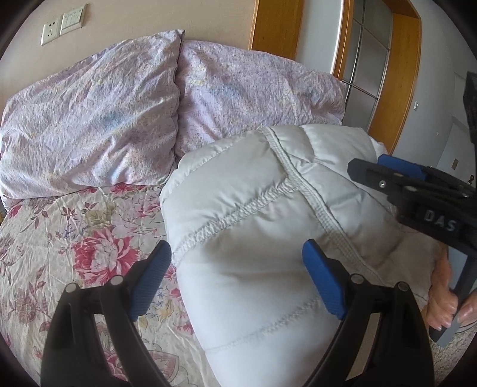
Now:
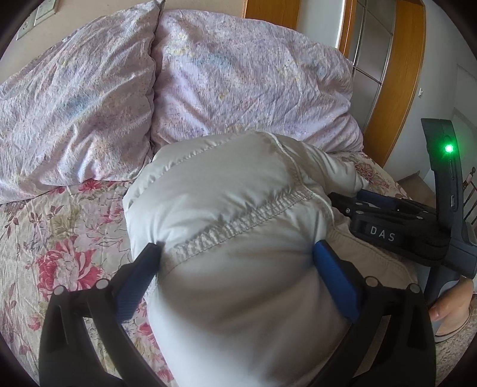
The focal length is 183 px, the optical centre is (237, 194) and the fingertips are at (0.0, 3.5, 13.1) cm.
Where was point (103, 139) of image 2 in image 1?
[138, 151]
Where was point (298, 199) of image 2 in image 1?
[282, 192]
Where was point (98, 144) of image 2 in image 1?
[133, 154]
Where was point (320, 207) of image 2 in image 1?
[303, 198]
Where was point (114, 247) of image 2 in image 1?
[150, 234]
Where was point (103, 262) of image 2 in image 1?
[141, 245]
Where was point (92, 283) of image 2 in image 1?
[130, 261]
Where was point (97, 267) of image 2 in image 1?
[135, 249]
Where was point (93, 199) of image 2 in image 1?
[127, 199]
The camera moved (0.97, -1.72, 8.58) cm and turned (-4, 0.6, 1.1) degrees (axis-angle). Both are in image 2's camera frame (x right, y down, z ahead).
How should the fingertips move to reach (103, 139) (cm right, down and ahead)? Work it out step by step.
In image 1: (138, 151)
Lens distortion: too large to triangulate
Estimated depth ≈ 22.5 cm
Right of the camera ≈ -21.3 cm
Down from the camera ≈ -8.8 cm
Offset = (right, down, depth) - fingertips = (-21.3, -8.8, 22.5) - (0.0, 3.5, 13.1) = (-21.3, -12.3, 9.4) cm
Between the fingers? no
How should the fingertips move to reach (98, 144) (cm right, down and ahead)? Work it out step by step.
In image 1: (133, 154)
Lens distortion: too large to triangulate
Estimated depth ≈ 22.2 cm
Right of the camera ≈ -22.3 cm
Down from the camera ≈ -8.0 cm
Offset = (right, down, depth) - fingertips = (-22.3, -8.0, 22.2) - (0.0, 3.5, 13.1) = (-22.3, -11.5, 9.1) cm
Between the fingers? no
